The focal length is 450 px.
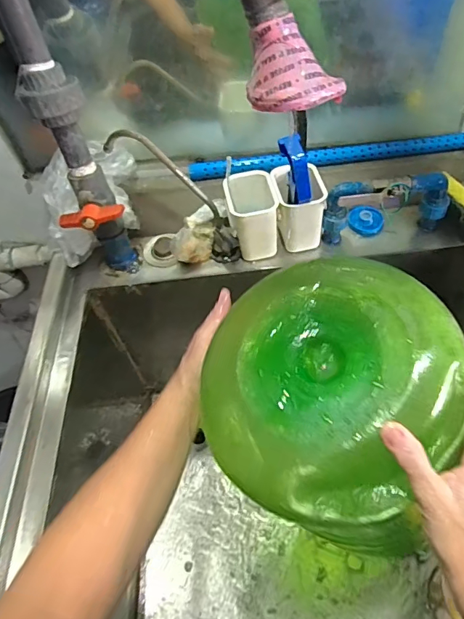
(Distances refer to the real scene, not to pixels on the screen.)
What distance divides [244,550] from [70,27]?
0.896 metres

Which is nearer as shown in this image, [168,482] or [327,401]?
[327,401]

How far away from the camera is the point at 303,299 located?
0.446 metres

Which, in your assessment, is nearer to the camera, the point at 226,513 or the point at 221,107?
the point at 221,107

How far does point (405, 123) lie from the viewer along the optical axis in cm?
76.1

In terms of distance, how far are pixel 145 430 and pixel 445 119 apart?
2.242 feet

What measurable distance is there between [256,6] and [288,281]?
10.16 inches

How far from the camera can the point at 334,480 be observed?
1.215 feet

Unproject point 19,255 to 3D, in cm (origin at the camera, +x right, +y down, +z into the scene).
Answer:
(-39.8, -10.9, 91.5)

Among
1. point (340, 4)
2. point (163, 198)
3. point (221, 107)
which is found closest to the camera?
point (221, 107)

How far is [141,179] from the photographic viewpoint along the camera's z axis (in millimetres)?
785

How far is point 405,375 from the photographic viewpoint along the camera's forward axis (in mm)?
378

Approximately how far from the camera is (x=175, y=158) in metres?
0.756

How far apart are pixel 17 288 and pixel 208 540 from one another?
0.617 meters

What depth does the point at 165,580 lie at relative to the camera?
2.848ft

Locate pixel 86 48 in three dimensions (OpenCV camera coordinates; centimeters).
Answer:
(-20.8, -38.0, 64.9)

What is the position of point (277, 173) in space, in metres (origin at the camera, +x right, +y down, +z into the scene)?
(0.073, -0.213, 0.680)

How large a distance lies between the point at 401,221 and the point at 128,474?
572mm

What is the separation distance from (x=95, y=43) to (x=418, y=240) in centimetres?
59.6

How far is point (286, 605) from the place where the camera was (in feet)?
2.672

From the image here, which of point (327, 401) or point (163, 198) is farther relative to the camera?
point (163, 198)

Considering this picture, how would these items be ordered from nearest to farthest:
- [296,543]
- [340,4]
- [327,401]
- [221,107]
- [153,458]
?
1. [327,401]
2. [153,458]
3. [221,107]
4. [296,543]
5. [340,4]

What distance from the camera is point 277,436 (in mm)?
387
